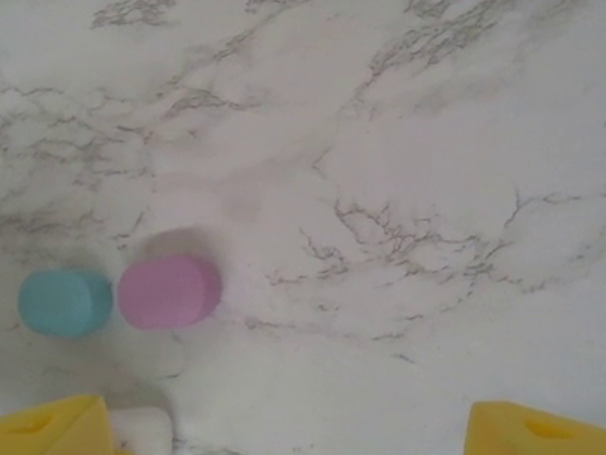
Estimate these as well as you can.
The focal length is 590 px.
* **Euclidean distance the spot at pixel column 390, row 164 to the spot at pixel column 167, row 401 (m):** 0.195
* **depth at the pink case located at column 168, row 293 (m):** 0.331
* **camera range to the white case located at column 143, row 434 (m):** 0.330
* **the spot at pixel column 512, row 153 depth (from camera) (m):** 0.293
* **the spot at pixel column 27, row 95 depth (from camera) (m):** 0.407
